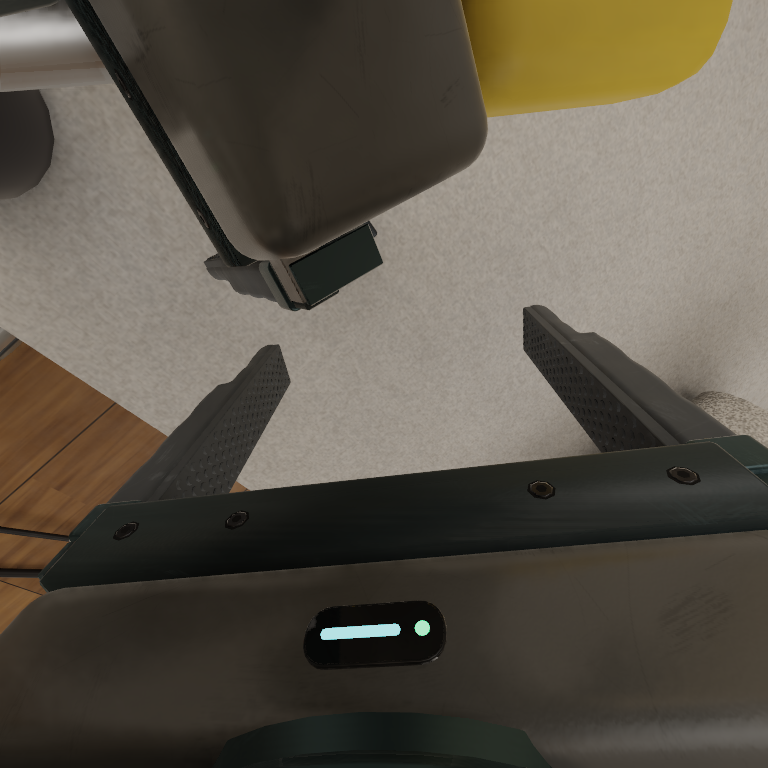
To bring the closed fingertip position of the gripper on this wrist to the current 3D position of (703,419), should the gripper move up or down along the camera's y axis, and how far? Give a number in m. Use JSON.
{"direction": "down", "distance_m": 0.029}

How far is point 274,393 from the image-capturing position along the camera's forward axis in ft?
0.633

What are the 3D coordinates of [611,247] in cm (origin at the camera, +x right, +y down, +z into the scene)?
(18.3, -11.0, 30.9)

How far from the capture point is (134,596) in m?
0.063

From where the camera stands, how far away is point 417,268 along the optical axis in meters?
0.273

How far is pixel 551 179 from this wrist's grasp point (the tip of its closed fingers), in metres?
0.177

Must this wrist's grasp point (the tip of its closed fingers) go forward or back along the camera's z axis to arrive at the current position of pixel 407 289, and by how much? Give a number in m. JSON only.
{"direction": "forward", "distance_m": 0.071}

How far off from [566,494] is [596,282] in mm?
309

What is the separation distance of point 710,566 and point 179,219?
26.4 centimetres

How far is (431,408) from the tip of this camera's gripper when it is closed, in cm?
13.7

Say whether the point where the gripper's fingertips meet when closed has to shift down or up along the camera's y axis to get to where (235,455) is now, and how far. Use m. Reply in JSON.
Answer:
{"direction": "down", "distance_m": 0.048}

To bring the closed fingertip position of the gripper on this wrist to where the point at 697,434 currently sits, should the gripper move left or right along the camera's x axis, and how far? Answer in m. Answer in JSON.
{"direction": "right", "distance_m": 0.065}

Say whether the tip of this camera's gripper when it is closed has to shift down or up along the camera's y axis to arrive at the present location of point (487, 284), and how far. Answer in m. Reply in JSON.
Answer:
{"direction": "up", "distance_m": 0.056}

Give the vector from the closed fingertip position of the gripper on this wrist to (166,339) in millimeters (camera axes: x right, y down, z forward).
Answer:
(-150, -9, 42)

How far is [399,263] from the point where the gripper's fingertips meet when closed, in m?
0.088

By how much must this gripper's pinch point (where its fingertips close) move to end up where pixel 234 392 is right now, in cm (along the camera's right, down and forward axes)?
(-7.1, 2.4, -4.7)

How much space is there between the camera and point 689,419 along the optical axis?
0.096 m

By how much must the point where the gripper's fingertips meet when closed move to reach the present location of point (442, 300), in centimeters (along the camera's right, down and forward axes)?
(3.5, -4.3, 8.3)

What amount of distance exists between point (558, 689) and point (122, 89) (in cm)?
11.6

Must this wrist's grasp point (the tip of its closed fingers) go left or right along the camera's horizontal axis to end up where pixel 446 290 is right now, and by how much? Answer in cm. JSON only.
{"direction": "right", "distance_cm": 3.8}
